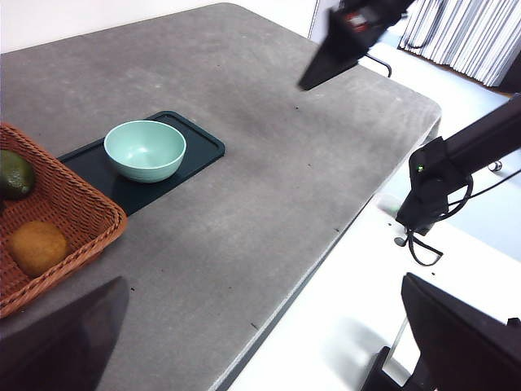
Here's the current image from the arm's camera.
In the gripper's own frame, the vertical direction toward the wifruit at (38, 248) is down.
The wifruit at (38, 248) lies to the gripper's left.
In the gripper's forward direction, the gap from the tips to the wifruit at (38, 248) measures 268 mm.
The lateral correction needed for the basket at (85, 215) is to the left.
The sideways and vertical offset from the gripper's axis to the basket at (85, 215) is 239 mm to the left and 125 mm down.
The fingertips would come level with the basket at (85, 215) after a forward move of 345 mm.
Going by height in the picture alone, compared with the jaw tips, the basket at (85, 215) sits higher.
